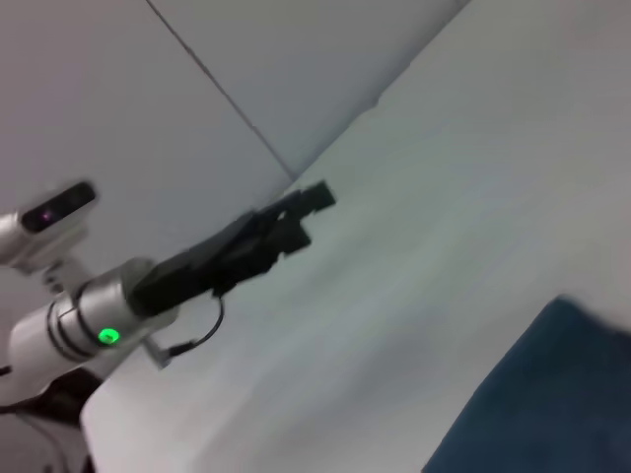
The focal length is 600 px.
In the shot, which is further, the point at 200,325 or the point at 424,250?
the point at 200,325

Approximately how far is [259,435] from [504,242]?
0.884 ft

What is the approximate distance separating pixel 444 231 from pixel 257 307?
237 mm

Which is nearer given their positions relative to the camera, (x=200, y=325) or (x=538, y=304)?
(x=538, y=304)

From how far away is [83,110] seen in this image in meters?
0.74

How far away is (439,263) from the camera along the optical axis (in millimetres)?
537

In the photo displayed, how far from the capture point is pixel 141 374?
743 millimetres

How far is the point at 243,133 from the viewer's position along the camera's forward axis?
844 mm

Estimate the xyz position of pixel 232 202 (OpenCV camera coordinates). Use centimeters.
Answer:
(-12.9, -5.2, 86.1)

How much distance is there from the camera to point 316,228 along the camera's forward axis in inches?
28.56

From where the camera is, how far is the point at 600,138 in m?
0.52

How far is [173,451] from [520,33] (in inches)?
25.02

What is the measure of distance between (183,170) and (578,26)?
0.52 m

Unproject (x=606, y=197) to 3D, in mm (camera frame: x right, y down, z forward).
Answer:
(219, -31, 463)

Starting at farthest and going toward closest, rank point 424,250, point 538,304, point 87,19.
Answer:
point 87,19, point 424,250, point 538,304

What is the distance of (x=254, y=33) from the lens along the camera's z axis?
0.82 meters

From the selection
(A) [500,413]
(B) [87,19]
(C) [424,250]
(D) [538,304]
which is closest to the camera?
(A) [500,413]

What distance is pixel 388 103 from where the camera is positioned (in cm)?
85.8

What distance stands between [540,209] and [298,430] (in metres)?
0.27

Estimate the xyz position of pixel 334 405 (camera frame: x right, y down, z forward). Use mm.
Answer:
(11, 138, 495)

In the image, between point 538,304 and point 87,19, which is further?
point 87,19

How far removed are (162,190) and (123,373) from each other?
0.24 meters

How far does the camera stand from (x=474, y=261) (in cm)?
50.9
